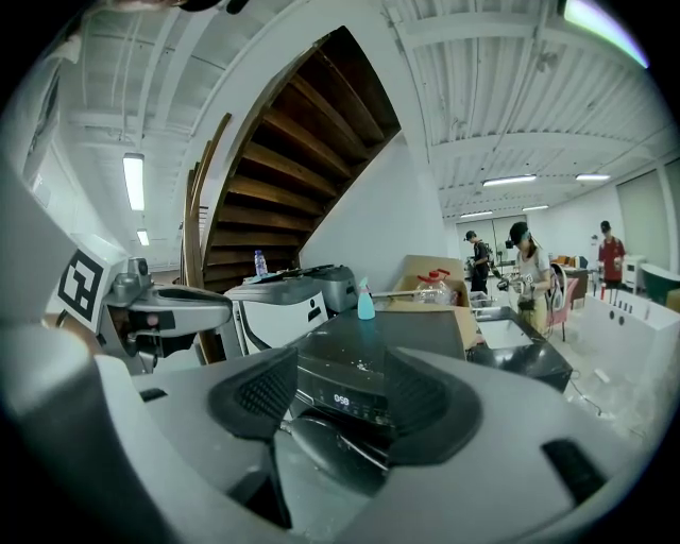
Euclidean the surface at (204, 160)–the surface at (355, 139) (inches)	53.7
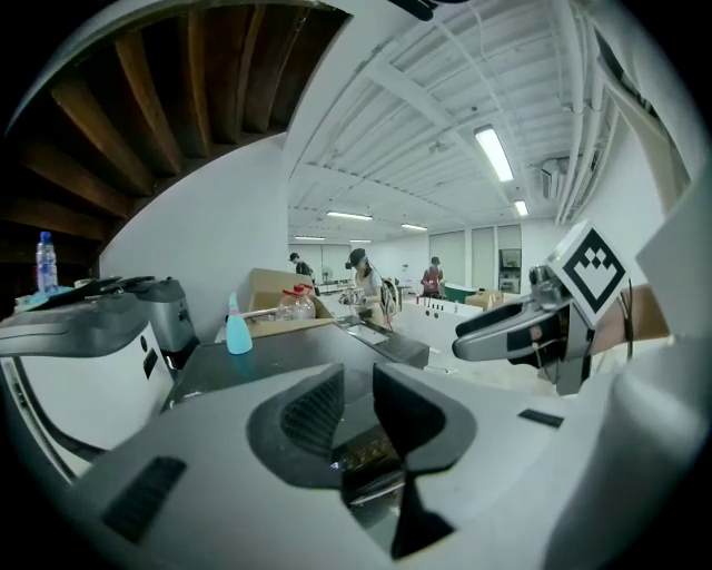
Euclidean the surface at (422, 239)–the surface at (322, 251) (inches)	146.5
